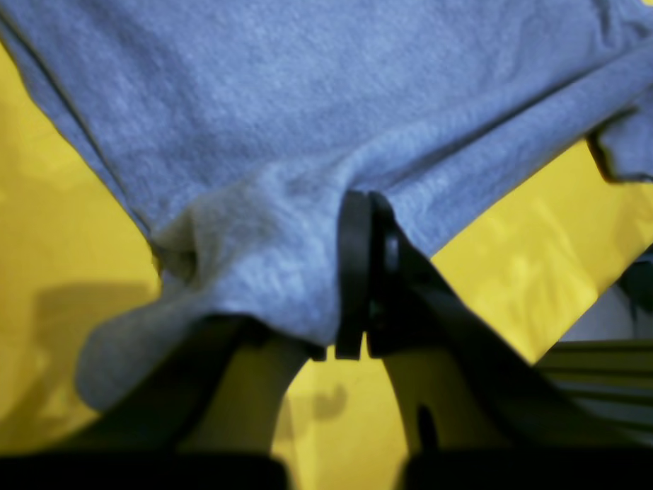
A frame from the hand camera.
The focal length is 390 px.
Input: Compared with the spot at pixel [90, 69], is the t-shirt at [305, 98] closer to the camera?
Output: No
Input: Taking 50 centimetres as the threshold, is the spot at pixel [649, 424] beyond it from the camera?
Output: No
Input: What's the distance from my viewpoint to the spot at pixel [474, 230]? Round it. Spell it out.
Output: Twenty-eight centimetres
